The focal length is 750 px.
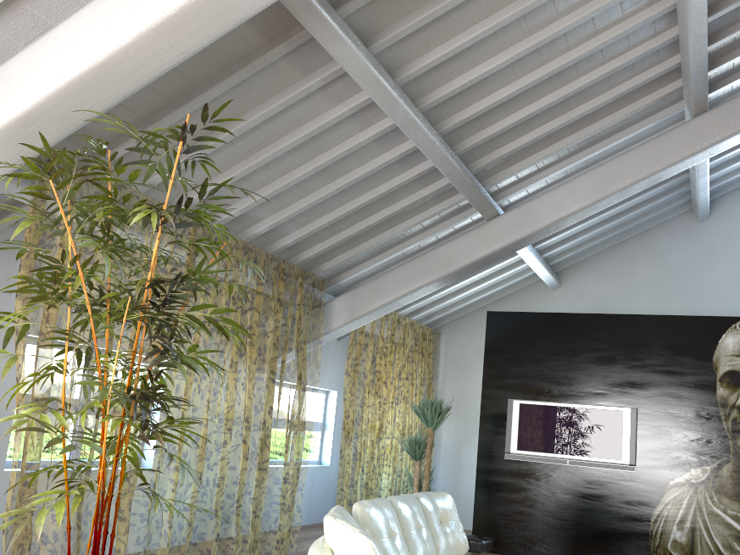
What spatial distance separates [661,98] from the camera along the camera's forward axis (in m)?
6.41

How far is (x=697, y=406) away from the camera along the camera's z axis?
738 centimetres

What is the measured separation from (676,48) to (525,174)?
67.3 inches

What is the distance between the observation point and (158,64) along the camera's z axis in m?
3.39

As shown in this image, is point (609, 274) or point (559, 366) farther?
point (609, 274)

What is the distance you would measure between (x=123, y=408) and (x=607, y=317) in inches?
232

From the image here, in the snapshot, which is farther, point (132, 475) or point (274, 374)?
point (274, 374)

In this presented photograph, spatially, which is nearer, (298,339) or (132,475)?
(132,475)

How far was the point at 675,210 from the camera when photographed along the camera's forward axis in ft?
30.9

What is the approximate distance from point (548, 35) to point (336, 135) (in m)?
1.61

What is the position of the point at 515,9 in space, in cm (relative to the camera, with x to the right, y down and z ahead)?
(91, -167, 470)

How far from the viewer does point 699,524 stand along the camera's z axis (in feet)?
23.4

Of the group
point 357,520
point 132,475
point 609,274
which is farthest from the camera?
point 132,475

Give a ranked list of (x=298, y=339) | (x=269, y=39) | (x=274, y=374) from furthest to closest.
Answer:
(x=298, y=339) > (x=274, y=374) > (x=269, y=39)

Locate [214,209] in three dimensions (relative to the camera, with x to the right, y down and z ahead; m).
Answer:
(-0.68, -0.30, 3.33)

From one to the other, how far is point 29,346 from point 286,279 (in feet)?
10.9

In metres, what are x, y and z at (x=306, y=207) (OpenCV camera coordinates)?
(-0.51, -0.57, 6.09)

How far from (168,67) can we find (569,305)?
7401mm

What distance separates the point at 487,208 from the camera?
6.78 meters

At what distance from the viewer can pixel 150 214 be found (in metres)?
3.23

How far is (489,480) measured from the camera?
8.07 m

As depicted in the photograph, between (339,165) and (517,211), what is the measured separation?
1.96 metres

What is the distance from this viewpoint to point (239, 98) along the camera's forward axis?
185 inches
